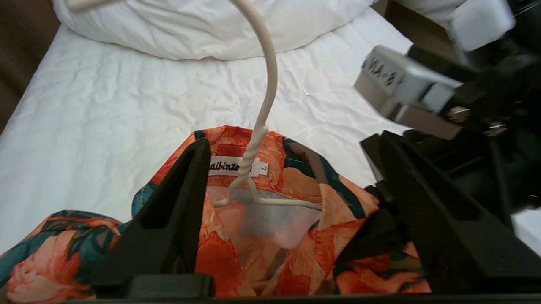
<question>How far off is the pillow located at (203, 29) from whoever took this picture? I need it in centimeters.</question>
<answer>78.4</answer>
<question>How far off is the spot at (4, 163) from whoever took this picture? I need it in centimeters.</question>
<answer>58.6</answer>
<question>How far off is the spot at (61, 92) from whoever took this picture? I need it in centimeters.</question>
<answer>74.9</answer>
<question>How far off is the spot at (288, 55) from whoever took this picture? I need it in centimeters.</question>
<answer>83.4</answer>
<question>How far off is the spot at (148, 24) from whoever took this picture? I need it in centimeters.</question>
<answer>81.4</answer>
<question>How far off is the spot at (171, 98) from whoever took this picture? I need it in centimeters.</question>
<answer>72.3</answer>
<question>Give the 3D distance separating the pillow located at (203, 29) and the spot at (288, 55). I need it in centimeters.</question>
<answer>25.8</answer>
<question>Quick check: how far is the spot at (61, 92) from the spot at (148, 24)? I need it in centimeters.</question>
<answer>31.0</answer>
